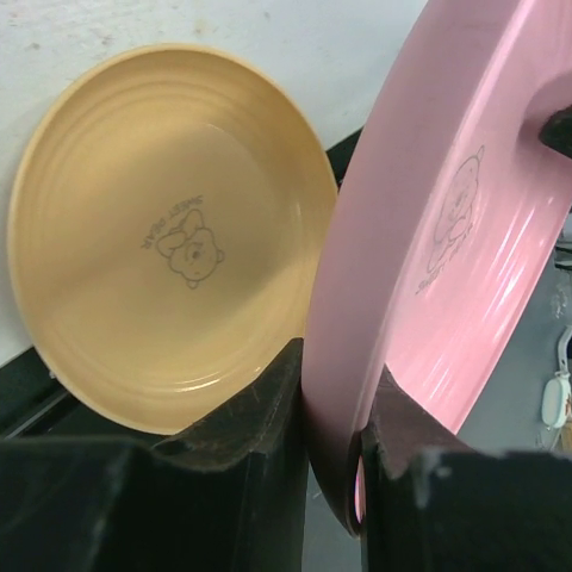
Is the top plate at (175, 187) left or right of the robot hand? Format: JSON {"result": "left"}
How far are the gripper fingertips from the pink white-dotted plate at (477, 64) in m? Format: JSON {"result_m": 0.093}
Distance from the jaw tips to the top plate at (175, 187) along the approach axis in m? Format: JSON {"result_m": 0.135}
